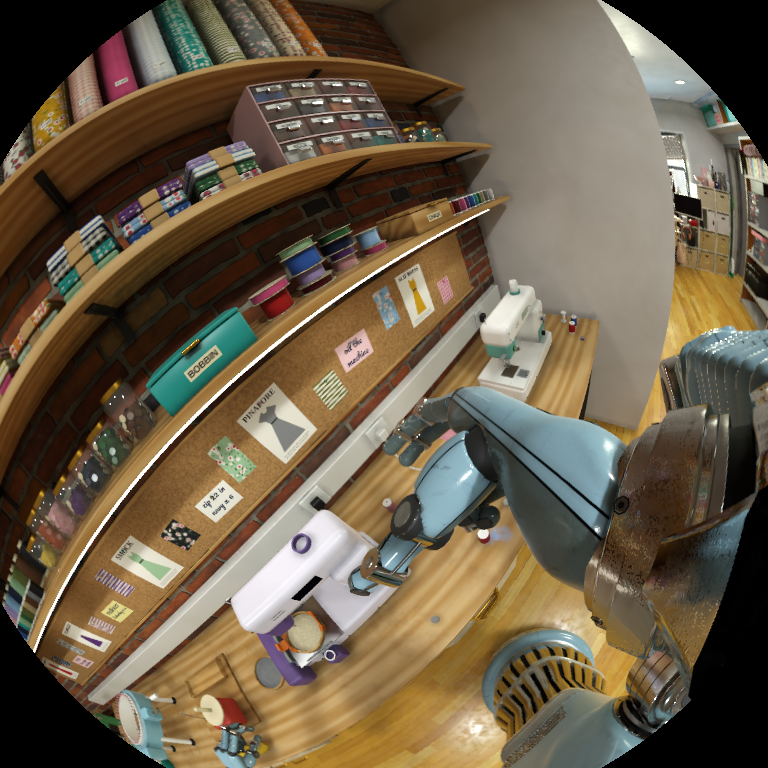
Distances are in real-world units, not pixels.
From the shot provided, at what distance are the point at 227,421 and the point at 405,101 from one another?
136.2 cm

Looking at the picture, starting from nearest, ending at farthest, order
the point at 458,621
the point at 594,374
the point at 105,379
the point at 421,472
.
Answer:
the point at 421,472 < the point at 105,379 < the point at 458,621 < the point at 594,374

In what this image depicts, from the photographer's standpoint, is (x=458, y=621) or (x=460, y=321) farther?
(x=460, y=321)

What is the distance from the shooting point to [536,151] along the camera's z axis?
684 mm

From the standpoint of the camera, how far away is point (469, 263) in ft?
3.75

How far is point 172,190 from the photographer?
24.8 cm

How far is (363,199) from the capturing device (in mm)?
706

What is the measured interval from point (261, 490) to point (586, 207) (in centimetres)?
161.1

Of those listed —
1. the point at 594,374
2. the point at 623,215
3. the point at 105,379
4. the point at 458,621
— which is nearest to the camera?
the point at 105,379

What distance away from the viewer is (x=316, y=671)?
0.40 meters

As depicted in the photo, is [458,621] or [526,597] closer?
[458,621]

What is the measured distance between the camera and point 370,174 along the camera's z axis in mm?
692

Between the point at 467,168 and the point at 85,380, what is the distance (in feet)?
5.32

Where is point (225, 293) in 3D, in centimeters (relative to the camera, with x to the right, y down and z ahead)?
(-37.4, -21.3, 52.5)

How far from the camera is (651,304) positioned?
29.23 inches

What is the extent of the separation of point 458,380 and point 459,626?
3.000 feet

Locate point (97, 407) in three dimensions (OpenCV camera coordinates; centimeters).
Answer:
(-64.3, 5.3, 34.4)

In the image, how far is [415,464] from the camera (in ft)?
2.88

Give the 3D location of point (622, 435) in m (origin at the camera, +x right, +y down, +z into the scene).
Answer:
(1.541, 0.333, 1.208)

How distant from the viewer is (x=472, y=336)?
4.166 feet

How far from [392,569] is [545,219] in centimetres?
137.5

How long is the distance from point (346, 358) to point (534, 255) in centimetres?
107.0
